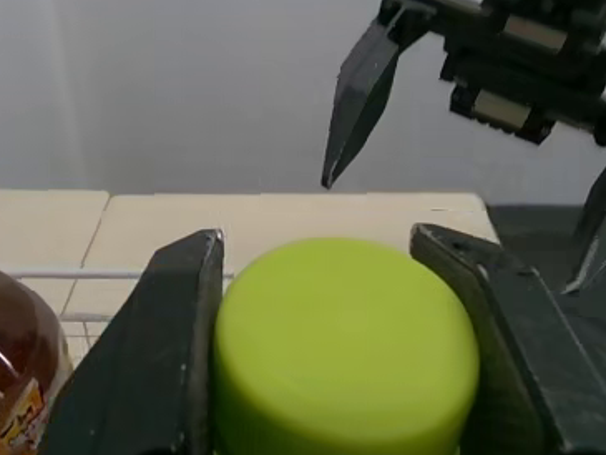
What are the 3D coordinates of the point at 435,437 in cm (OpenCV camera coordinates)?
(1.4, 2.2, 7.0)

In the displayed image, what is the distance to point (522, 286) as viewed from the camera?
0.254 feet

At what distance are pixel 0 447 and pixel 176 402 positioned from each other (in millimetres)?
120

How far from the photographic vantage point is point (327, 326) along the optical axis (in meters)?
0.077

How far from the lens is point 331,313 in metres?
0.079

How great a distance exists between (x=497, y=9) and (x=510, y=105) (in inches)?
1.45

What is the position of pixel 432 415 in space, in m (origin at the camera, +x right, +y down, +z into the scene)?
(0.013, 0.019, 0.070)

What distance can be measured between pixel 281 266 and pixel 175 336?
0.020 m

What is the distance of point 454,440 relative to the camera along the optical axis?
74mm

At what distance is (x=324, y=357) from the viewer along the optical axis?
73mm

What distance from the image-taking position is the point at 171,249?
87 mm

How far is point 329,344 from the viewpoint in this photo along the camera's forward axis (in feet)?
0.246

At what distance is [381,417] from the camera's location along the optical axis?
0.069m

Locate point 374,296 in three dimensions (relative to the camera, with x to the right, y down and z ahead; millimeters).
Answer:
(9, 8, 81)

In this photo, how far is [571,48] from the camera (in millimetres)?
190
